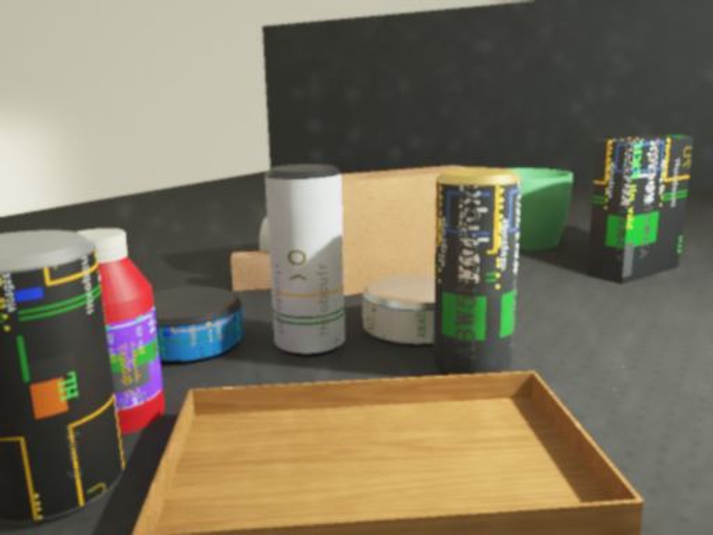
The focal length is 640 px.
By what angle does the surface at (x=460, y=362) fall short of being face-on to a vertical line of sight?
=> 90°.
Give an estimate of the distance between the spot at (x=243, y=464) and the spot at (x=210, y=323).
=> 14.6 cm.
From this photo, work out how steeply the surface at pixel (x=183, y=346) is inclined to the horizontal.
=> 90°.
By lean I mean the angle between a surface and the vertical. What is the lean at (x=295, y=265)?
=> 0°.
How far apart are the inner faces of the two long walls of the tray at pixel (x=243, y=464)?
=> 12.6 cm.
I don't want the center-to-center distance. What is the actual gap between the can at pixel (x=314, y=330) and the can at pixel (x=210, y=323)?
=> 2.5 cm.
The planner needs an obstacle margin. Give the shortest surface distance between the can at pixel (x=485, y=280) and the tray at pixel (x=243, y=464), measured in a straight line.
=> 2.3 cm.
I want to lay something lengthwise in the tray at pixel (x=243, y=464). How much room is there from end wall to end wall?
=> 20.4 cm.
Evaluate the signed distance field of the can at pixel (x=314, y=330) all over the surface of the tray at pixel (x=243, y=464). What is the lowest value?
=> 7.7 cm.
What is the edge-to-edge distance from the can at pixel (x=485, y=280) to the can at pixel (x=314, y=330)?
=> 7.1 cm.
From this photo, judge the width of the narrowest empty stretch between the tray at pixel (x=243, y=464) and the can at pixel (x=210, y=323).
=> 7.7 cm.
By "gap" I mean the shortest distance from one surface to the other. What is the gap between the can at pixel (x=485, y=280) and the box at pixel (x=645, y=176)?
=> 23.2 cm.
